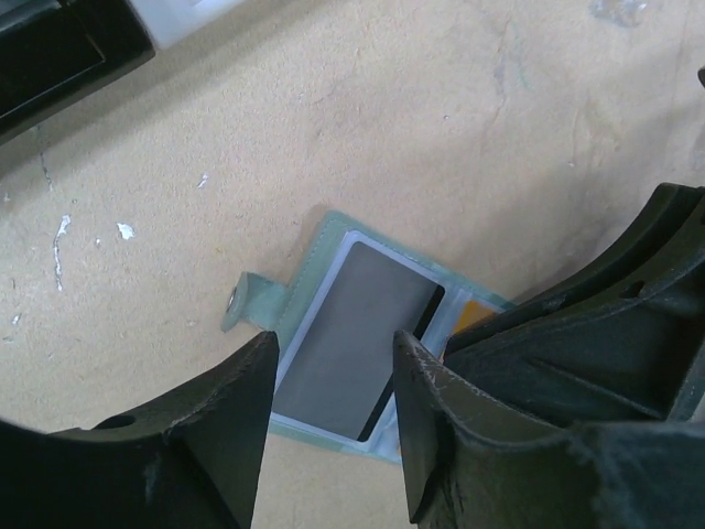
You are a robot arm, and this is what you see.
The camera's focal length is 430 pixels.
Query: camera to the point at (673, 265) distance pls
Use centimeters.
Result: I'd say 13.8 cm.
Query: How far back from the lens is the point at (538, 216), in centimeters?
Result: Close to 23.0 cm.
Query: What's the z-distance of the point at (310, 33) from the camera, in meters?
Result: About 0.181 m.
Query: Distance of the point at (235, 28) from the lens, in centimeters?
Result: 17.2 cm.
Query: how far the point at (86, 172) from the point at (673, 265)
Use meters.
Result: Straight line: 0.213 m.
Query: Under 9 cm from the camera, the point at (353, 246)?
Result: no
